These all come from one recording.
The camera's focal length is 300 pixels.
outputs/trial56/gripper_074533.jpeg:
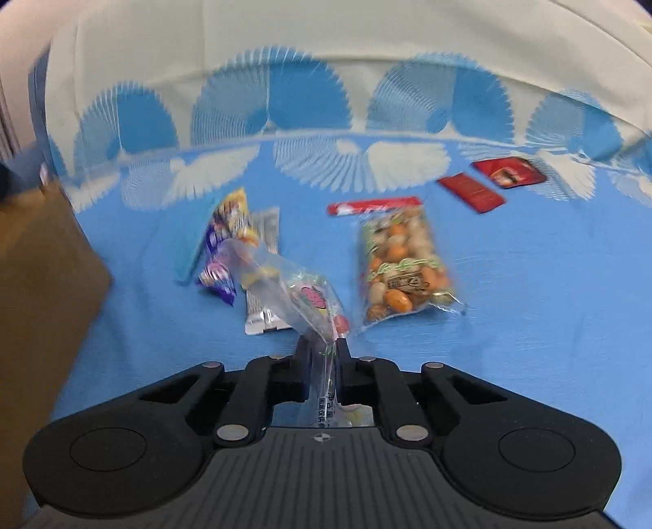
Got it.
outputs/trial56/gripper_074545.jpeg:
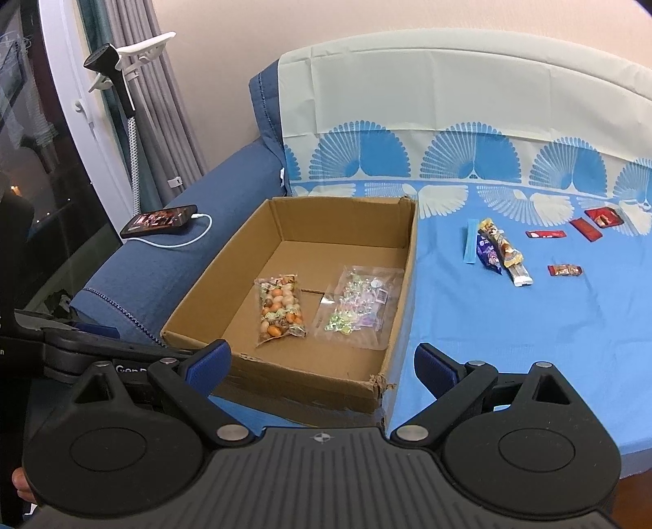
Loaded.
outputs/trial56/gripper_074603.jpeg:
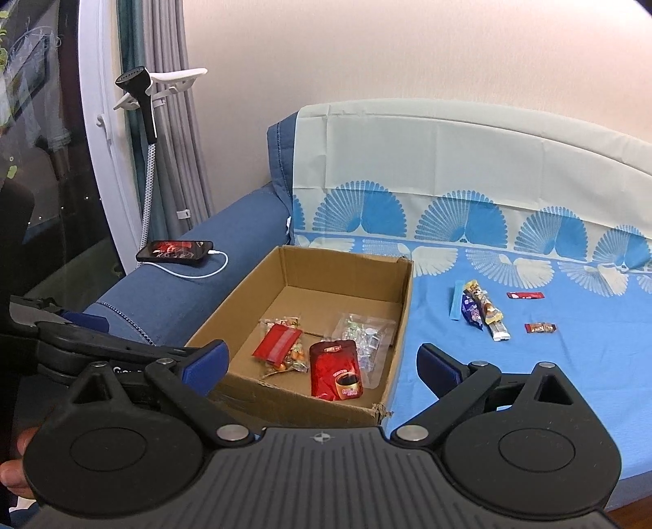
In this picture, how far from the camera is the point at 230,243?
65.1 cm
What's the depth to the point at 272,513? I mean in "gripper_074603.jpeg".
3.6 cm
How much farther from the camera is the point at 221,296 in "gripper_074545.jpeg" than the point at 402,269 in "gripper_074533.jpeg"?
24.1 cm
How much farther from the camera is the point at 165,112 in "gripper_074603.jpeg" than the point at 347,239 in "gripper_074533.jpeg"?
51.7 cm
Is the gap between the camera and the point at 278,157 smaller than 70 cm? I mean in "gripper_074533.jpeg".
yes
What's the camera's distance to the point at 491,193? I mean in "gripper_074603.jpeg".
73.1 cm
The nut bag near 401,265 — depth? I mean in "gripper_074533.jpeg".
21.9 cm
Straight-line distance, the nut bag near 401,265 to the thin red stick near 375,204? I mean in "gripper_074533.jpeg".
12.3 cm
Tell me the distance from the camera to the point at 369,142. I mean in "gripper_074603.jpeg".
78.6 cm
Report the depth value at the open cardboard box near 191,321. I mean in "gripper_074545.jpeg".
39.4 cm
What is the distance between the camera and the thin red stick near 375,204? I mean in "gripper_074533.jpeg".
32.2 cm
